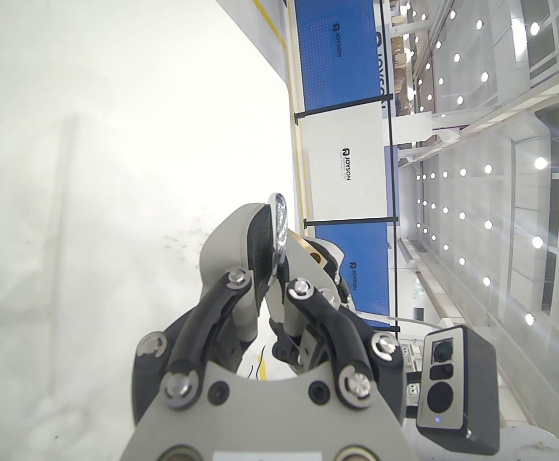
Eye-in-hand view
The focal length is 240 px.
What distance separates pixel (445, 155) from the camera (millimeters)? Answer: 5512
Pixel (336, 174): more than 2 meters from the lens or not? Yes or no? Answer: Yes.
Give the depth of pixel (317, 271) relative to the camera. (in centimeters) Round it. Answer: 11
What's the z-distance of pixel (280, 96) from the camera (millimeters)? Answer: 559
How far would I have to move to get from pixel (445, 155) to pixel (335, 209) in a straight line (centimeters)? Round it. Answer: 448
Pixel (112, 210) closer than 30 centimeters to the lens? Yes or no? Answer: Yes.
